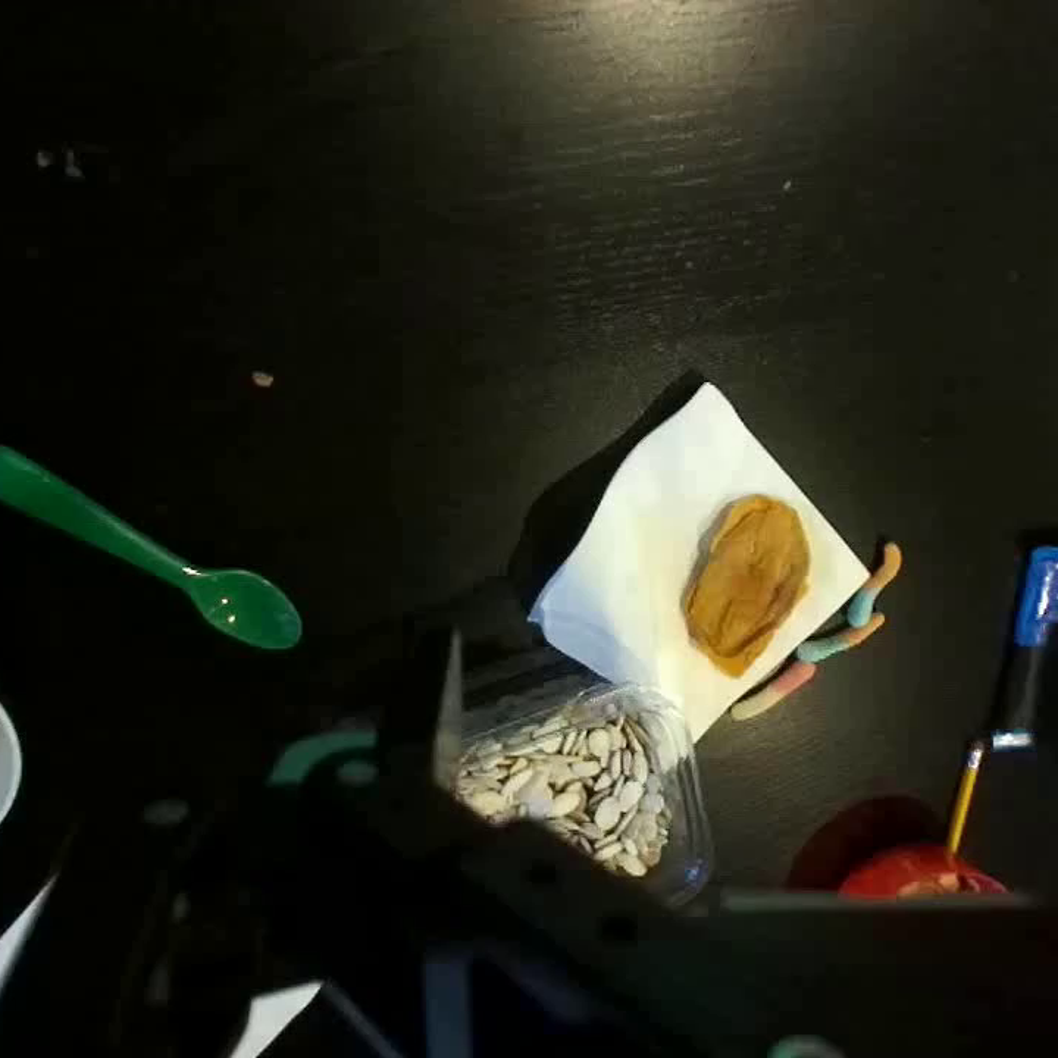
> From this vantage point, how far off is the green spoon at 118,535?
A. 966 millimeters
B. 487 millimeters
B. 487 millimeters
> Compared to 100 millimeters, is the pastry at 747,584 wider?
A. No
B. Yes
A. No
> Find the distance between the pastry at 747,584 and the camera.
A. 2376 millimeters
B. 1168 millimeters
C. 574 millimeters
C. 574 millimeters
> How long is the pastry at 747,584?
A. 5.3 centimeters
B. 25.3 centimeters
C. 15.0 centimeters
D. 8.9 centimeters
D. 8.9 centimeters
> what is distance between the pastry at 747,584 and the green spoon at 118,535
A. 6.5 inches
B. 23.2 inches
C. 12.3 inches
C. 12.3 inches
